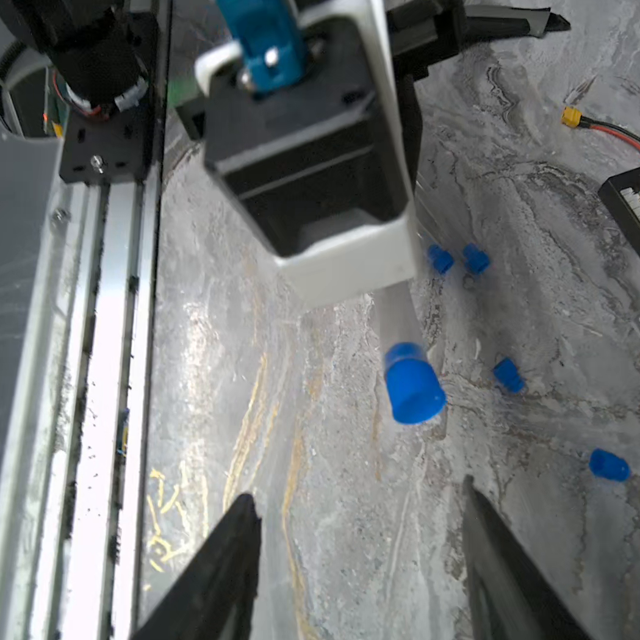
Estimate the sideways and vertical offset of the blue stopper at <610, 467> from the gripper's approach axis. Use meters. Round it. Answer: 0.16 m to the right; 0.14 m down.
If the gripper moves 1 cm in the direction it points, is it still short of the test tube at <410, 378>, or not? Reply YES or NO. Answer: YES.
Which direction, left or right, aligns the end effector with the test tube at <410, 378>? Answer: Right.
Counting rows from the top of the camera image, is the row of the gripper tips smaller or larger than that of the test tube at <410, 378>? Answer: Larger.
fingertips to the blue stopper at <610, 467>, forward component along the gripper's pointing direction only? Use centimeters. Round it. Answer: 13 cm.
